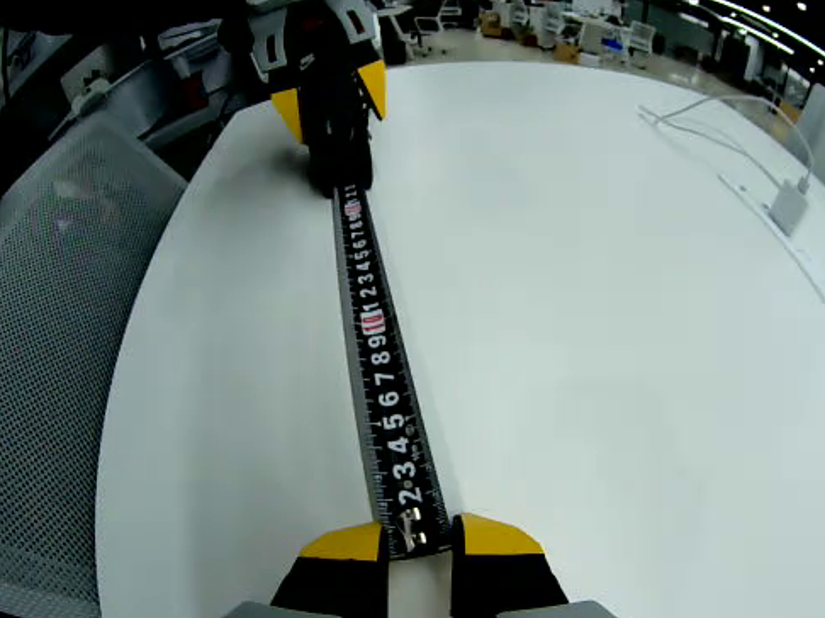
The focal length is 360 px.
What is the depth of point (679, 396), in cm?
14.1
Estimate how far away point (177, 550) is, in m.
0.12
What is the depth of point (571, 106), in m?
0.31
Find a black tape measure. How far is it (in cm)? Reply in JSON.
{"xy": [401, 471], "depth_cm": 12.2}
